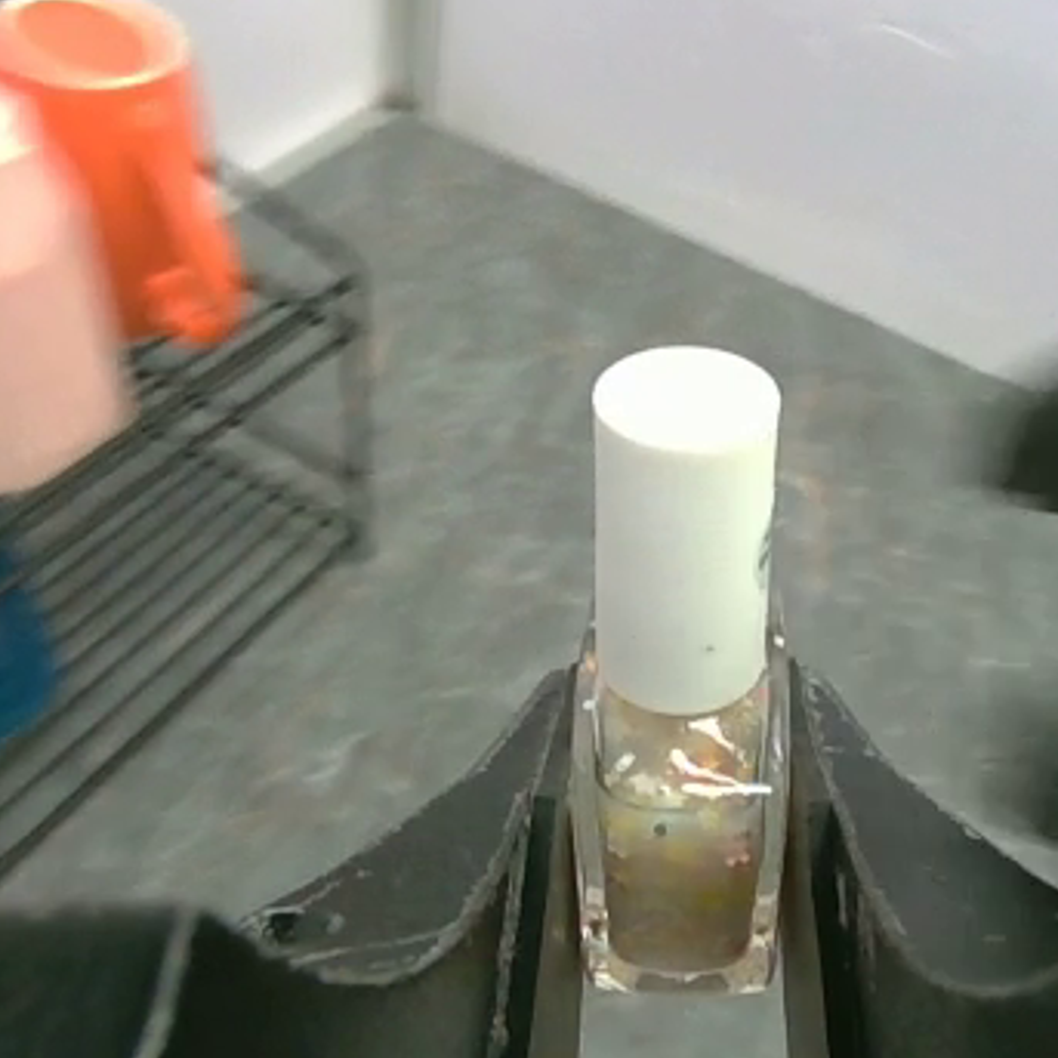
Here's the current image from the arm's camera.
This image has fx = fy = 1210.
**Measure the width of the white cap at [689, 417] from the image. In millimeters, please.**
The estimated width of the white cap at [689, 417] is 14 mm.

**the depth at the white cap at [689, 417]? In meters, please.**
The estimated depth of the white cap at [689, 417] from the camera is 0.095 m.

